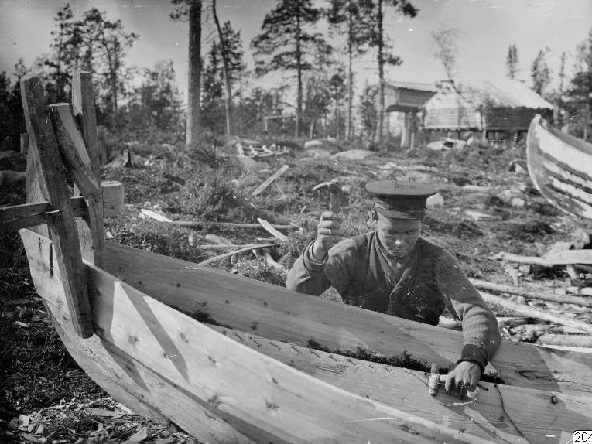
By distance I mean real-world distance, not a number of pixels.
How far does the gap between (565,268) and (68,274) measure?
16.1 feet

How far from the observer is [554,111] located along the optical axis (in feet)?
27.5

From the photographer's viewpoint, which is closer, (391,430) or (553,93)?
(391,430)

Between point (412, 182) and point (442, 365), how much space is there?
45.6 inches

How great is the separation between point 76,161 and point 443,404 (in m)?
2.15

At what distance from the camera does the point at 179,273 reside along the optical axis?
8.67ft

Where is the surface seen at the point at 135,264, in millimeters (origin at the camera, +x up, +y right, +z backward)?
(-278, -1044, -2652)

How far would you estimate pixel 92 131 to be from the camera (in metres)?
2.08

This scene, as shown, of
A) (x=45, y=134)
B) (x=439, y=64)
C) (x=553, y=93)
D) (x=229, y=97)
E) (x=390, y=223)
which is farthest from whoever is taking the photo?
(x=553, y=93)

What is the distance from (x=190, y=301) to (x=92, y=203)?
906 mm

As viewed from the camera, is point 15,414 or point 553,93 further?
point 553,93

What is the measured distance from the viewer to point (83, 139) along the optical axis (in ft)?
6.69

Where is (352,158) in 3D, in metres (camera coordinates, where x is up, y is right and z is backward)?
(0.78, 0.70, -5.05)

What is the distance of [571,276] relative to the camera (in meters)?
4.40

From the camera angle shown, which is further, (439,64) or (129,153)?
(129,153)

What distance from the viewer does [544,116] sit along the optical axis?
25.9ft

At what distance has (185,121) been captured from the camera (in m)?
5.12

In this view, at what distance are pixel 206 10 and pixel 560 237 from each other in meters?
4.92

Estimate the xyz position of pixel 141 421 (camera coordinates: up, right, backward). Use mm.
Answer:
(-1096, -848, -2240)

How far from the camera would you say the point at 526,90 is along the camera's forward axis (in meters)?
5.91

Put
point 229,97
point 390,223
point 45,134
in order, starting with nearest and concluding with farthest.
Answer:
point 45,134 < point 390,223 < point 229,97

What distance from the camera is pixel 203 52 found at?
3.53 metres

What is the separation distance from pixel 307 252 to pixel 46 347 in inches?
72.0
